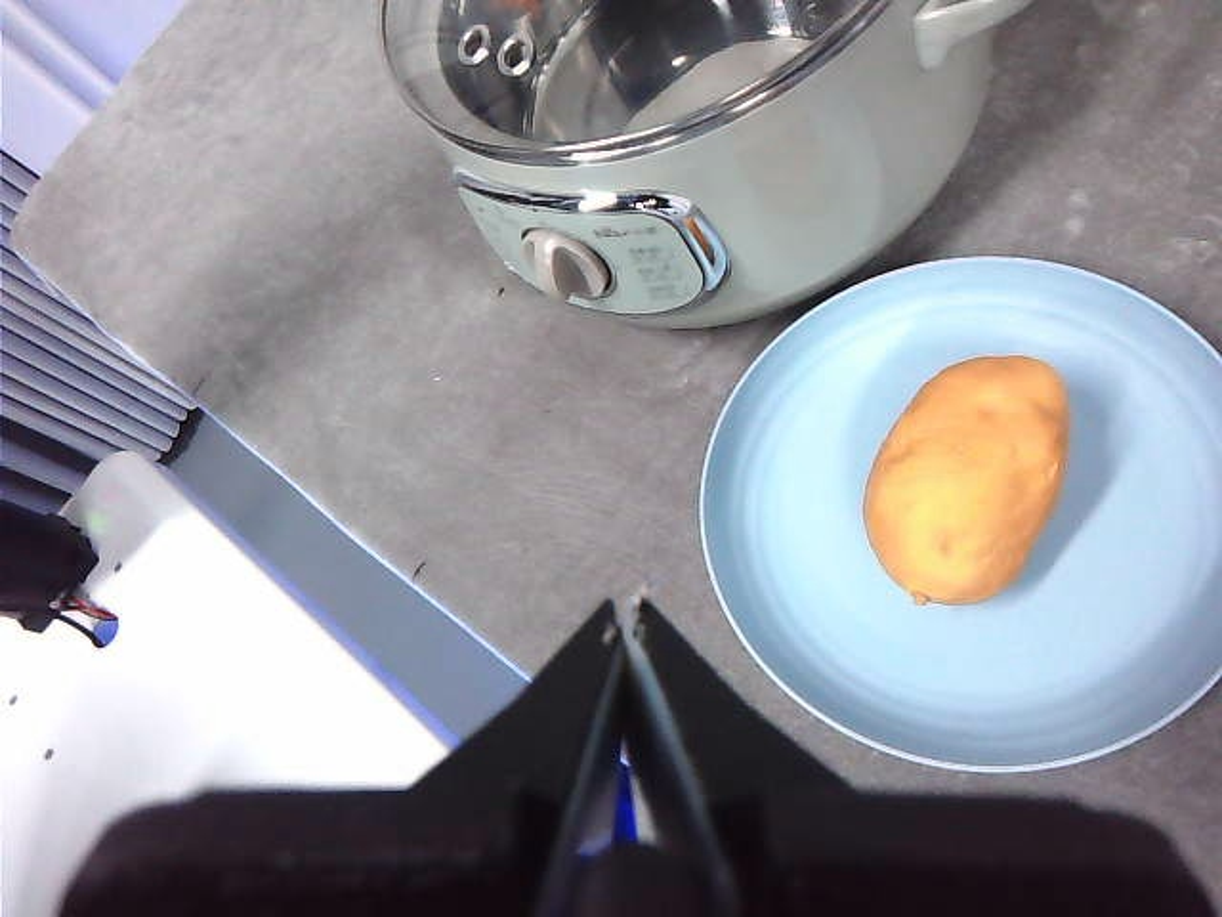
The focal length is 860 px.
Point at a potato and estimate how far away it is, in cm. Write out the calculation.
Position in the image: (969, 467)
Edge pixels: (909, 590), (1029, 358)
Size in the image = sqrt((1029 - 909)**2 + (590 - 358)**2) = 261 px
Real size ~ 9.2 cm
Distance = focal length * real size / size in the image = 860 * 9.2 / 261 = 30.3 cm
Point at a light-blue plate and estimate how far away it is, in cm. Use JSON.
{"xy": [1054, 673], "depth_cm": 30.5}
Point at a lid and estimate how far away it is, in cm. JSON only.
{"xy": [527, 81], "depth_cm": 42.6}
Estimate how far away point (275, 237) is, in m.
0.565
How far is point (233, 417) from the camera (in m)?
0.515
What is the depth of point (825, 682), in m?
0.328
